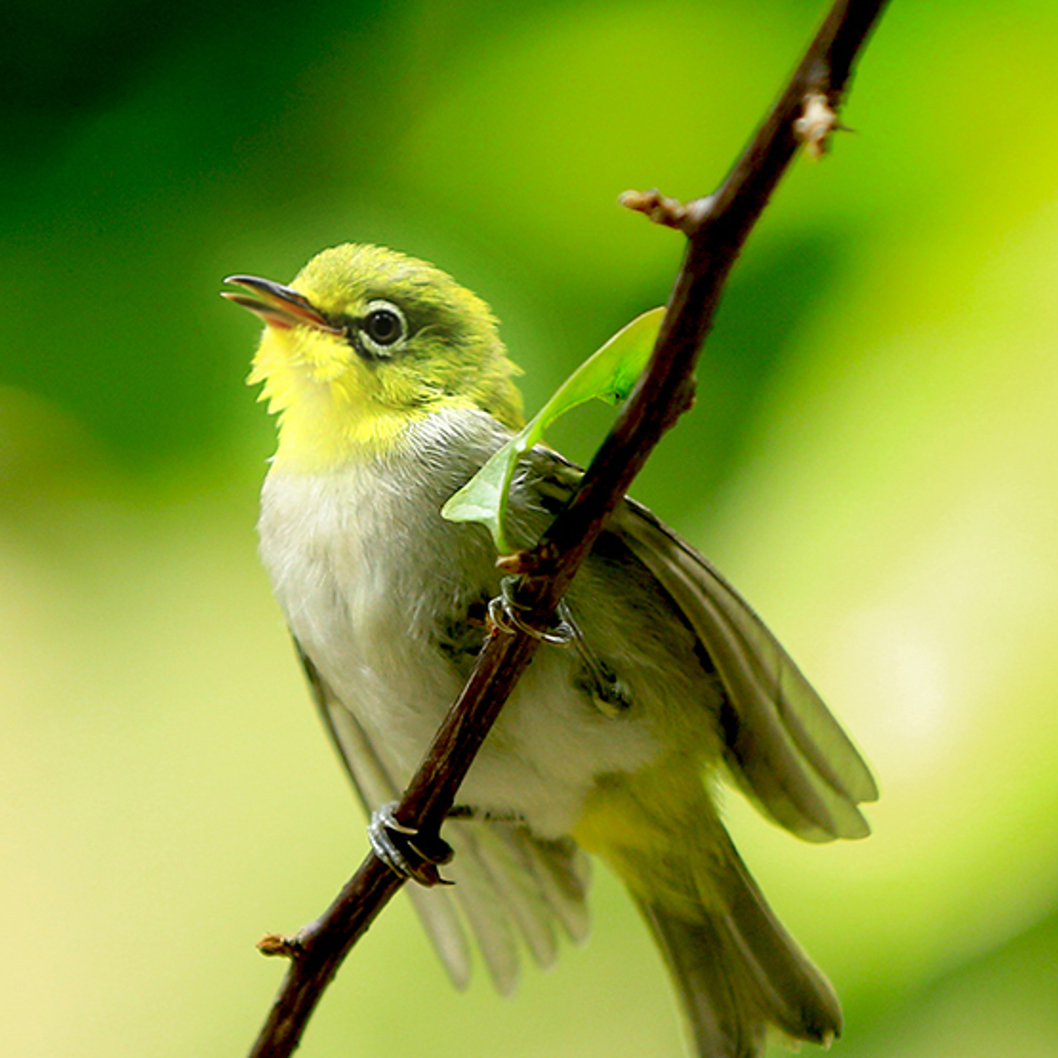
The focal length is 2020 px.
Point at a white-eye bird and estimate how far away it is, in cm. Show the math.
Pixel: (576, 704)
Edge pixels: (250, 275), (822, 1041)
Apparent span = √((822 − 250)² + (1041 − 275)²) = 956 px
Physical span ≈ 11.4 cm
Distance from the camera = focal length × physical span / apparent span = 2020 × 11.4 / 956 = 24.1 cm
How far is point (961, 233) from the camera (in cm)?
33.8
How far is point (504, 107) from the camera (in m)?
0.350
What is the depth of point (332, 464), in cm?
23.2
